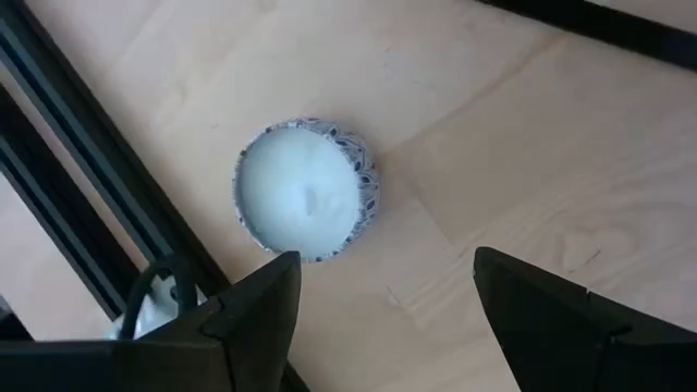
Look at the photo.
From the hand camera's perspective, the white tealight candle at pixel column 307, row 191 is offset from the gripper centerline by 0.9 centimetres up.
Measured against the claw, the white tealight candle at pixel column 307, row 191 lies left.
